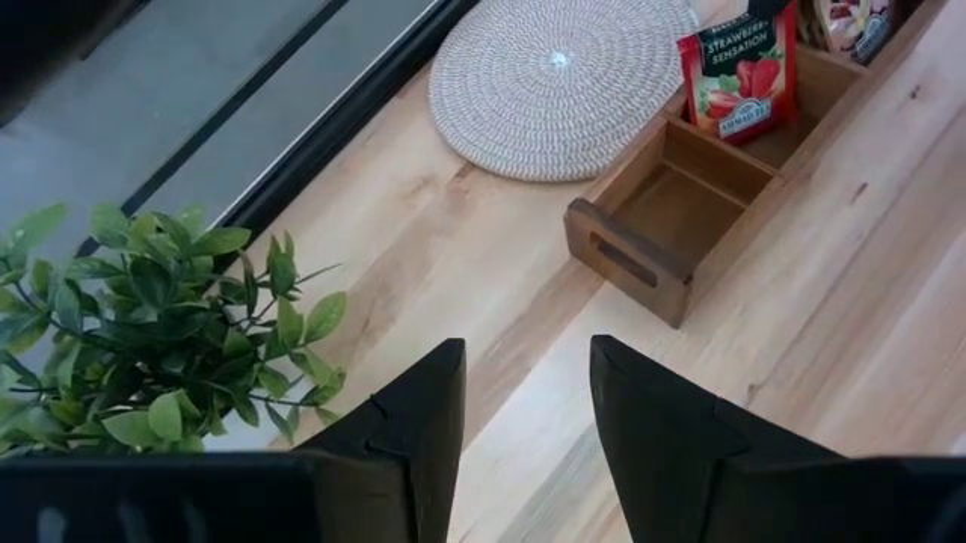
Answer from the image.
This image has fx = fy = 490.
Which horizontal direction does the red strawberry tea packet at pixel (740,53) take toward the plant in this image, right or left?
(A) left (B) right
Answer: A
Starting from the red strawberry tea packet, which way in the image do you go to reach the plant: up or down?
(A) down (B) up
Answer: A
